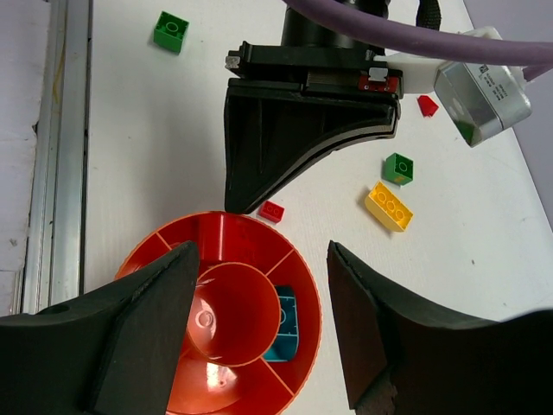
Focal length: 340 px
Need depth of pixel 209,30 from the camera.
Roughly 16.8 inches
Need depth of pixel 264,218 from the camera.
Roughly 14.5 inches
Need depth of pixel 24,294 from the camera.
Roughly 10.5 inches
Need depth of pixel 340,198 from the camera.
Roughly 16.5 inches
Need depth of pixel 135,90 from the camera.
Roughly 14.2 inches
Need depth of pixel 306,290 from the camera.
Roughly 10.7 inches
